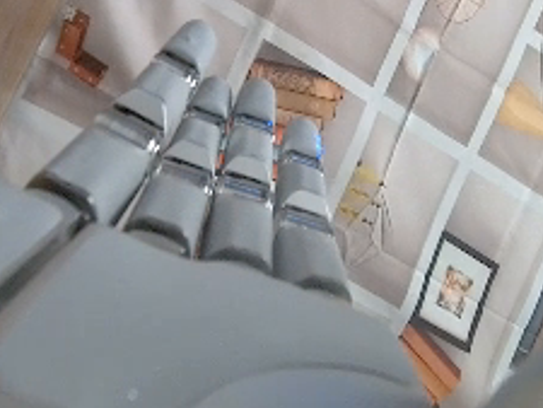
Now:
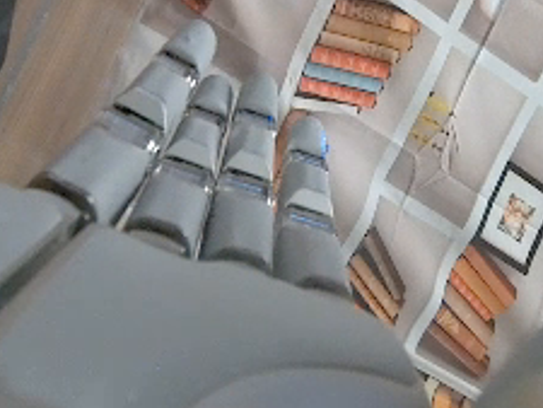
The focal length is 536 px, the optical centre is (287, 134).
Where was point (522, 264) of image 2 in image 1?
[464, 341]
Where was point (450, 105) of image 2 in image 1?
[379, 174]
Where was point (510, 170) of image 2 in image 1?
[446, 241]
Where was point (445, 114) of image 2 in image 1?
[374, 185]
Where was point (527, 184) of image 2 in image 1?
[464, 254]
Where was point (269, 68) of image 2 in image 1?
hidden
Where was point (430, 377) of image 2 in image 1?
out of view
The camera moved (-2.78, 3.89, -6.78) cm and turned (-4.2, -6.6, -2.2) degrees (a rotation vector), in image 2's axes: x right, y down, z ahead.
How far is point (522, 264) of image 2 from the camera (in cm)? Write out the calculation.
In image 1: (464, 341)
Lens distortion: small, but non-square pixels can throw off triangulation
Estimated depth: about 73.7 cm
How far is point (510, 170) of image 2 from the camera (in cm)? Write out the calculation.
In image 1: (446, 241)
Lens distortion: small, but non-square pixels can throw off triangulation
Estimated depth: about 71.5 cm
